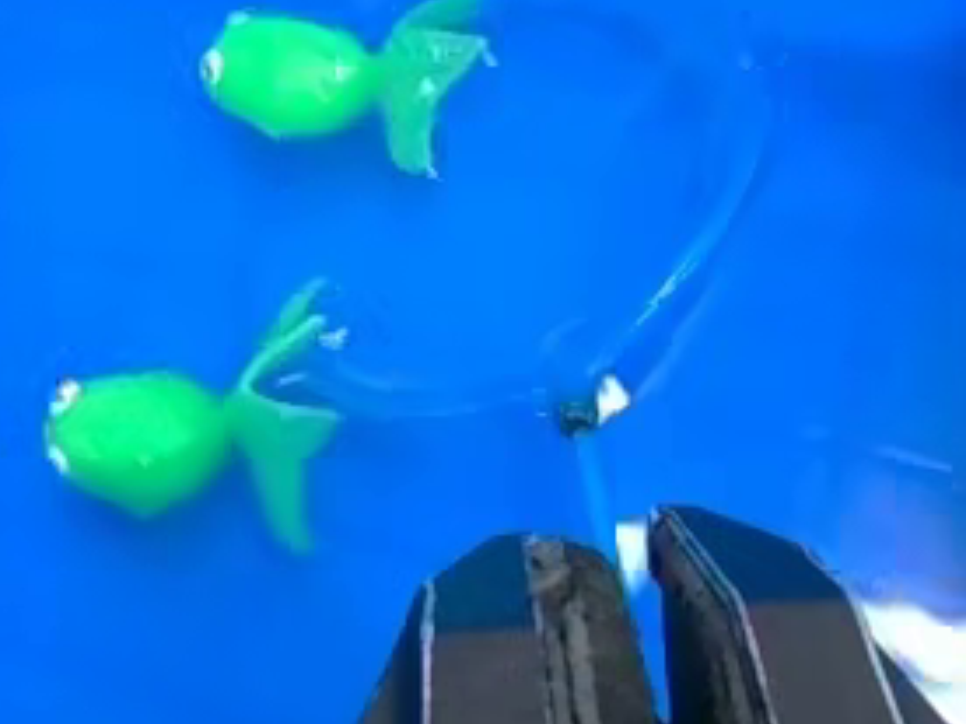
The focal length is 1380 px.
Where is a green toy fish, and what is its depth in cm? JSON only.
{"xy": [299, 78], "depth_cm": 19.1}
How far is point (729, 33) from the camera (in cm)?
18.9
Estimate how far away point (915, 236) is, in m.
0.179
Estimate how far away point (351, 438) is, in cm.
18.5
